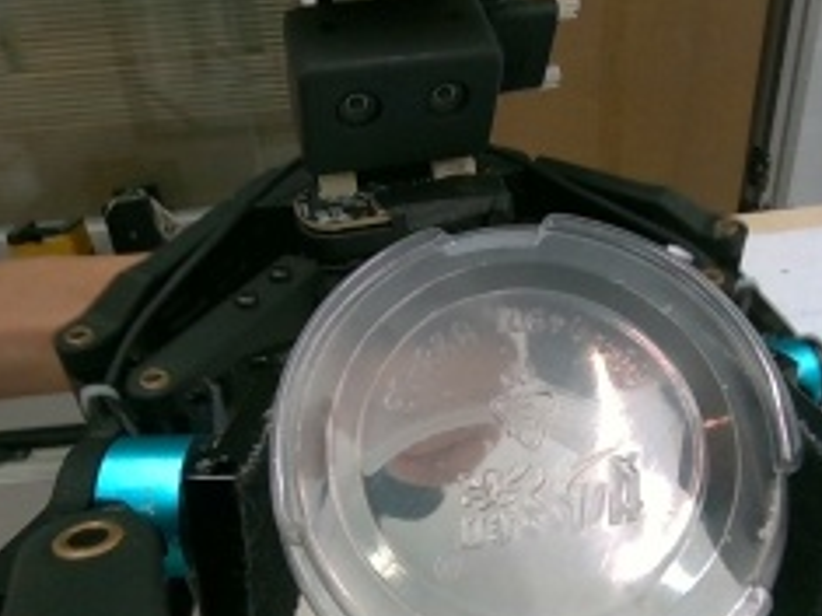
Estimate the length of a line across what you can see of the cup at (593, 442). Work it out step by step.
Real size: about 5.5 cm
Opposite edges: (294, 574), (771, 365)
Apparent size = sqrt((771 - 294)^2 + (574 - 365)^2) = 521 px
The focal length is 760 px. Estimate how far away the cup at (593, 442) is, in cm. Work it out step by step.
Depth = focal length * real size / apparent size = 760 * 5.5 / 521 = 8.0 cm
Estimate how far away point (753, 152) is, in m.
2.002
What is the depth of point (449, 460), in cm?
8.0
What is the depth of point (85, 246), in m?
2.156
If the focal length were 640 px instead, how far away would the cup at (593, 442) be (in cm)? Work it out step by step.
Depth = focal length * real size / apparent size = 640 * 5.5 / 521 = 6.8 cm
